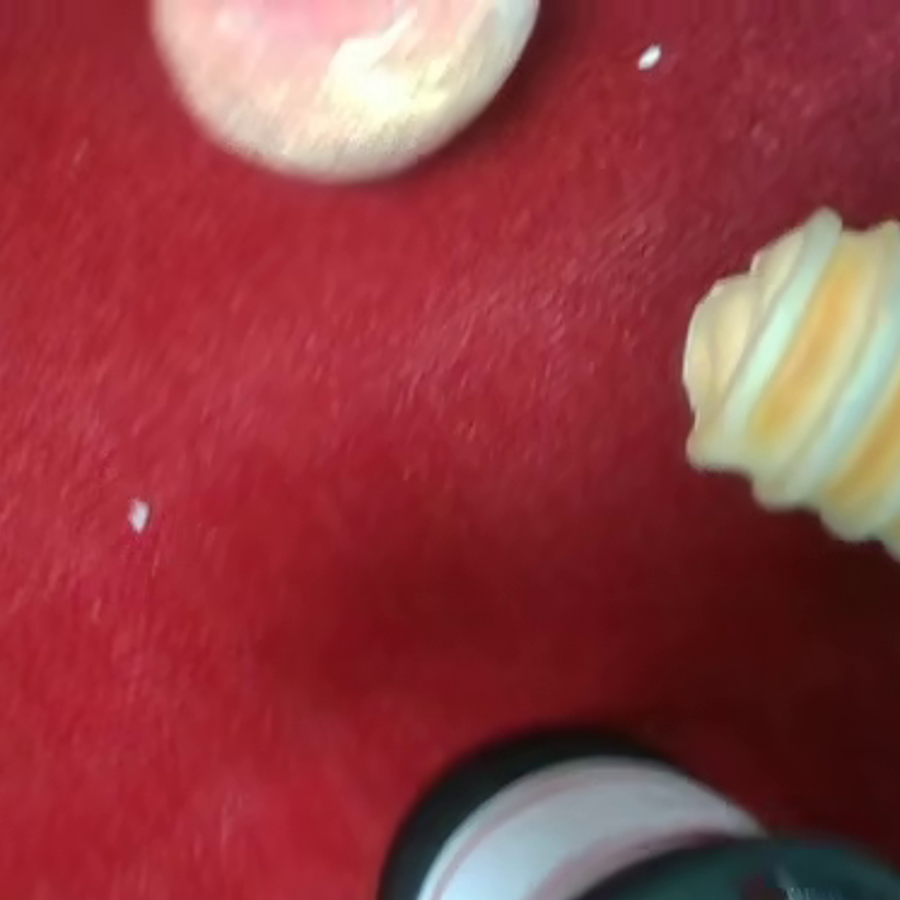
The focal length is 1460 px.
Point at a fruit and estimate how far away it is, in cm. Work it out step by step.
Pixel: (348, 73)
Edge pixels: (179, 91), (495, 91)
Span in pixels = 495 - 179 = 316 px
Actual span: about 5.7 cm
Distance from the camera = focal length * actual span / span in pixels = 1460 * 5.7 / 316 = 26.3 cm
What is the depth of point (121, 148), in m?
0.297
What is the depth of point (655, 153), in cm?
31.1
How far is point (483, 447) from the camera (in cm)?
31.4
